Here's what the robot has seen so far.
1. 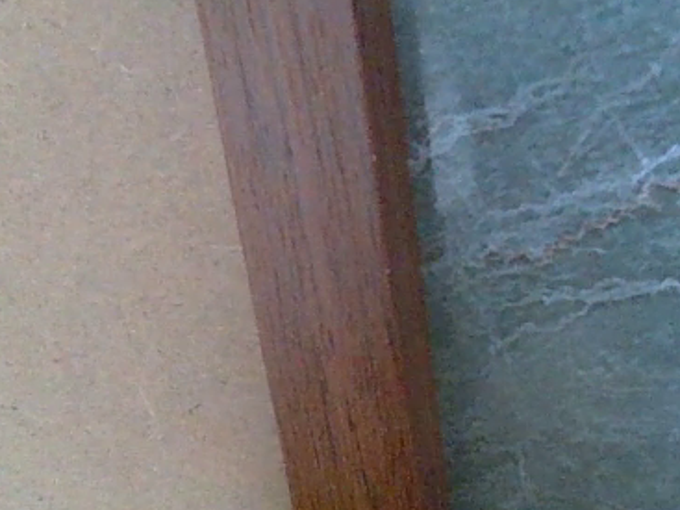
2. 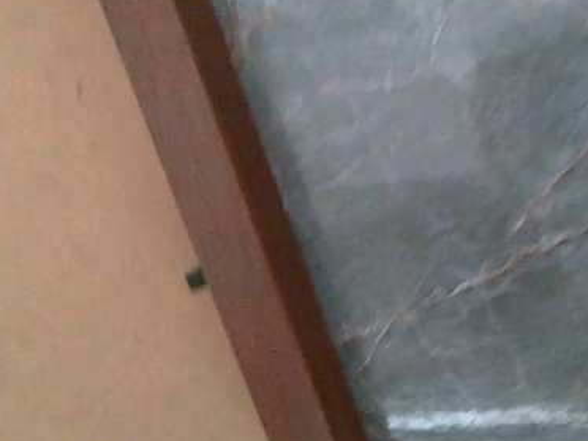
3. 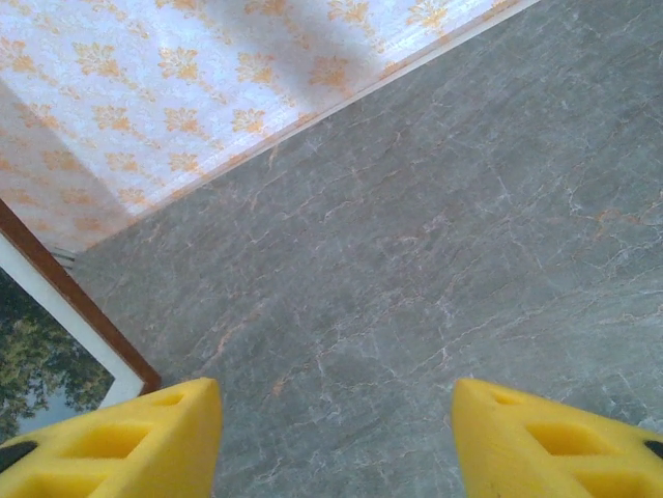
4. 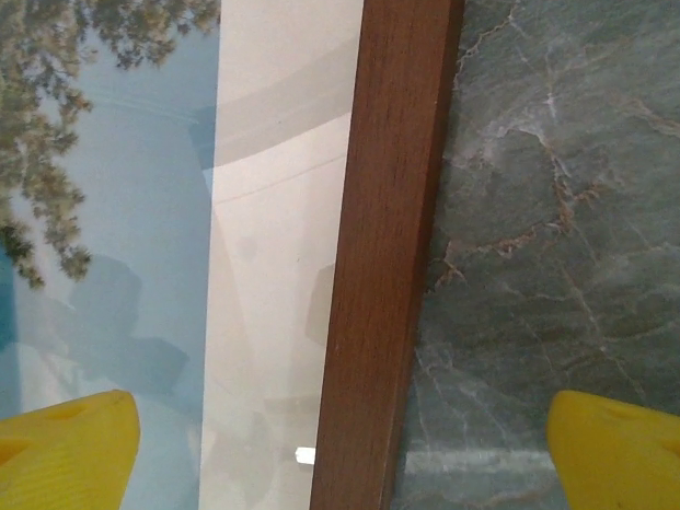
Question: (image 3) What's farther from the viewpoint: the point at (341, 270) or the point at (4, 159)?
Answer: The point at (4, 159) is more distant.

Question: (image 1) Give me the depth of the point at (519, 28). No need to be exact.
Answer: I'd say 8 centimeters.

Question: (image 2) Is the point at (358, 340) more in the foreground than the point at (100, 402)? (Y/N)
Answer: Y

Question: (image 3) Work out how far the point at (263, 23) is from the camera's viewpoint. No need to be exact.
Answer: I'd say 46 centimeters.

